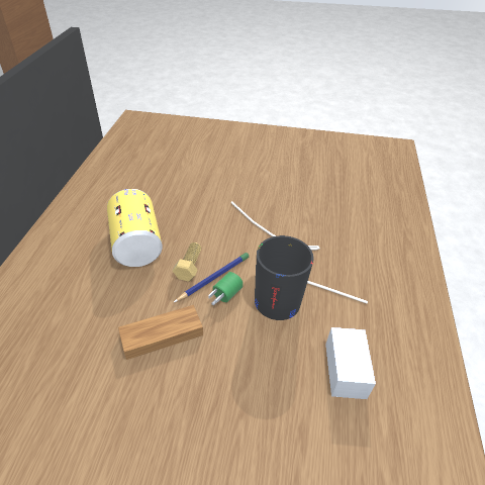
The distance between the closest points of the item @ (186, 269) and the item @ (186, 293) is 0.01 m.
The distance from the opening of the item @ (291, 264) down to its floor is 0.09 m.
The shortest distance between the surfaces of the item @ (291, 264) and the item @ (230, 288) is 0.02 m.
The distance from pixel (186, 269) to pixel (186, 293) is 0.03 m.
